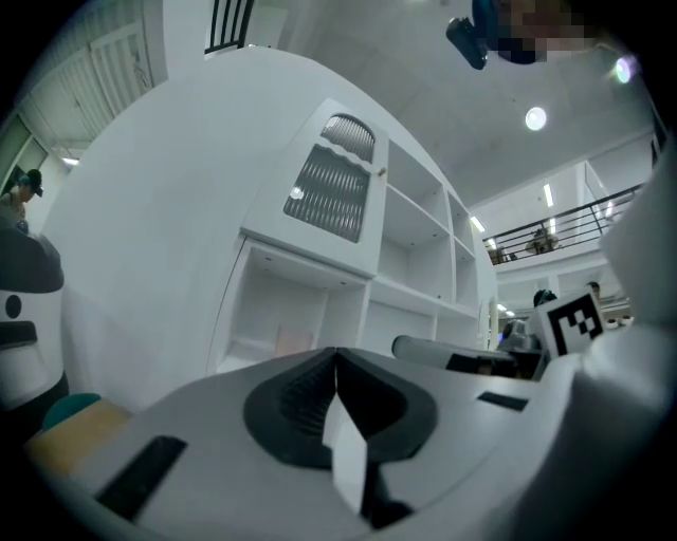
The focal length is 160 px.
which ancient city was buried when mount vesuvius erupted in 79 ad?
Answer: pompeii
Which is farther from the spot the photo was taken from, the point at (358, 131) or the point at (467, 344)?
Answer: The point at (467, 344) is further away.
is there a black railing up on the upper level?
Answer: yes, there is
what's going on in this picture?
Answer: a fisheye view over a robot gripper shows a white shelf unit with a ribbed glass door, inside a bright white building with a few people in the background.
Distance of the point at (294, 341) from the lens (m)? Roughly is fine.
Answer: About 0.49 metres.
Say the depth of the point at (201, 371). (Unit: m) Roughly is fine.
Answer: Roughly 0.19 metres.
